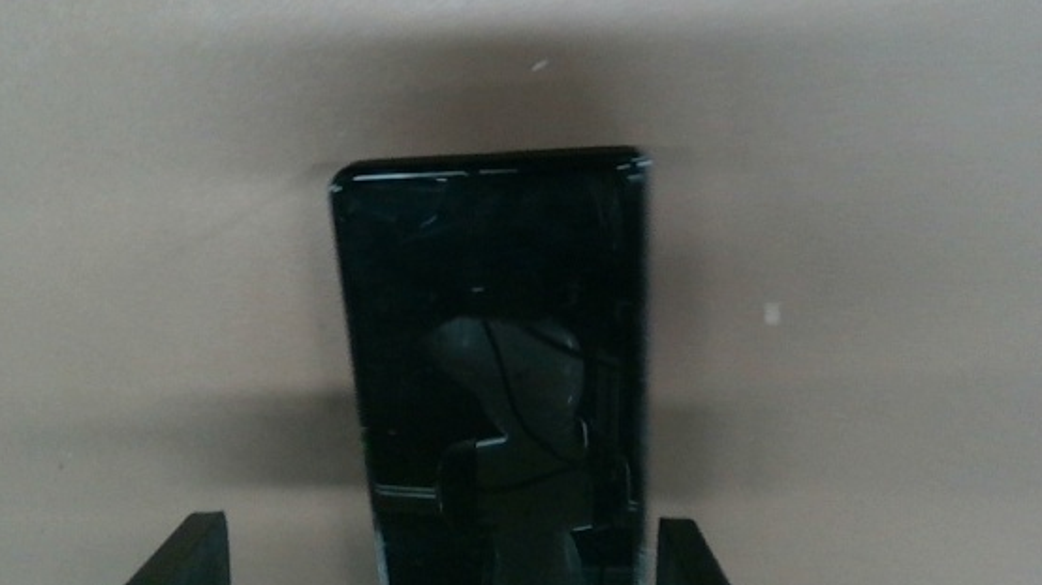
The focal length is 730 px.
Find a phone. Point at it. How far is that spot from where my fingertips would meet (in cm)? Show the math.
Where the fingertips would meet: pixel (449, 535), depth ≈ 16.4 cm
Phone: pixel (495, 268), depth ≈ 15.5 cm
Forward = object depth - fingertip depth = 15.5 - 16.4 = -0.9 cm
Right of the fingertips ≈ 1.0 cm
Down from the fingertips ≈ -6.0 cm
Straight-line distance = sqrt(forward^2 + right^2 + down^2) = sqrt((-0.9)^2 + 1.0^2 + (-6.0)^2) = 6.1 cm
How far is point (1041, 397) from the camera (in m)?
0.183
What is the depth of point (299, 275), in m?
0.180
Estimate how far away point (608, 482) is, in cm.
17.0
